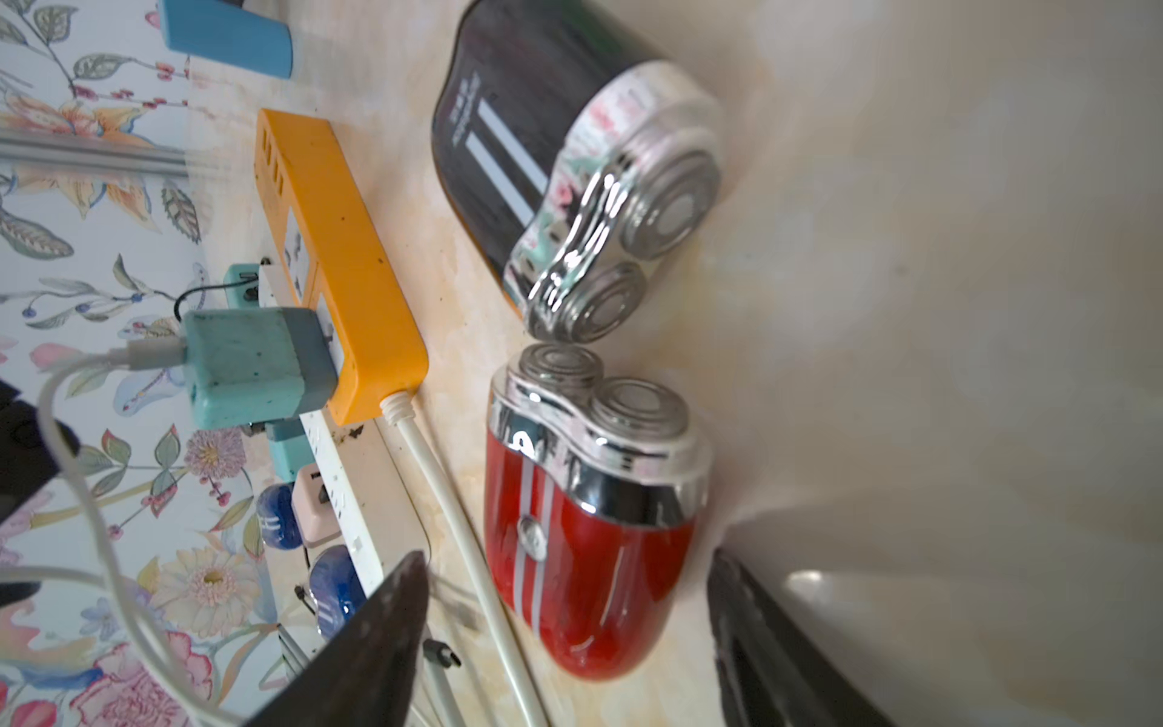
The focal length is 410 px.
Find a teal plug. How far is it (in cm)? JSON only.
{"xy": [260, 369], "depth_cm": 15.9}
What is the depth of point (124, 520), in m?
0.58
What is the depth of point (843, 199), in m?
0.07
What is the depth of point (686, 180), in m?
0.07
